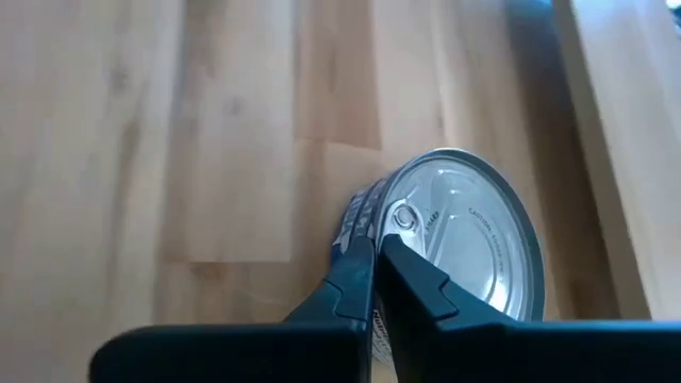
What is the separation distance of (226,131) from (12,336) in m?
0.075

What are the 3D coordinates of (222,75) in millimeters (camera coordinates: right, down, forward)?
(-43, -41, 120)

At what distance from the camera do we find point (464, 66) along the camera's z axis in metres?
0.190

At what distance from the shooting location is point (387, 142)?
151 mm

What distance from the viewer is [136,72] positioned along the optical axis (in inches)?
4.18

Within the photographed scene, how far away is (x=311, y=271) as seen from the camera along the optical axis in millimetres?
121

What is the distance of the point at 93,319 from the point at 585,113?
9.87 inches

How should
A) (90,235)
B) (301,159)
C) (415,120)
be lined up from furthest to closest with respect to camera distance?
(415,120), (301,159), (90,235)

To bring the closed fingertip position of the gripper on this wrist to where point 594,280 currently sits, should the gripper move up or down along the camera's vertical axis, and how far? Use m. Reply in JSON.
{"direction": "down", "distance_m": 0.036}

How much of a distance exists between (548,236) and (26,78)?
0.762 ft

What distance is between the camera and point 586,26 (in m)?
0.214

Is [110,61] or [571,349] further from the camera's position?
[110,61]

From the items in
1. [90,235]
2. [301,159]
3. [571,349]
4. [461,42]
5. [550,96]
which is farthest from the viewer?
[550,96]

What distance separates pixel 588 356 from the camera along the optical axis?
0.118 feet

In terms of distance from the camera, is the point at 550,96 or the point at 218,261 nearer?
the point at 218,261

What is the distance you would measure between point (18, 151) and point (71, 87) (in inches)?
0.87

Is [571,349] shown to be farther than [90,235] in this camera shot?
No

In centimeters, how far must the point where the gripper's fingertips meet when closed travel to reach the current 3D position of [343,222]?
2.5

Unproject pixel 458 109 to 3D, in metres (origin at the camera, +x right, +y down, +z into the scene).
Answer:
(0.058, -0.043, 0.180)

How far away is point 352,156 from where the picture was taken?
0.460ft

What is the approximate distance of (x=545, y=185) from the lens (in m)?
0.204

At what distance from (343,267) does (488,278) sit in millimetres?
80

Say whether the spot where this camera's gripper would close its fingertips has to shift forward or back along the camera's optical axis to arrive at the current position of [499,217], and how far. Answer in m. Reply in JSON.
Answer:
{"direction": "forward", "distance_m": 0.036}

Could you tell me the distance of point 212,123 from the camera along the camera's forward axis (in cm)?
11.5

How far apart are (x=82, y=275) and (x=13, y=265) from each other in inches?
0.55

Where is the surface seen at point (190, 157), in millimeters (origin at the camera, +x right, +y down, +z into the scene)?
(-50, -11, 109)

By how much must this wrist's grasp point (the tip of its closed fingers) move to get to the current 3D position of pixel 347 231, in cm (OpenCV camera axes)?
(-1.1, -0.4, 1.8)
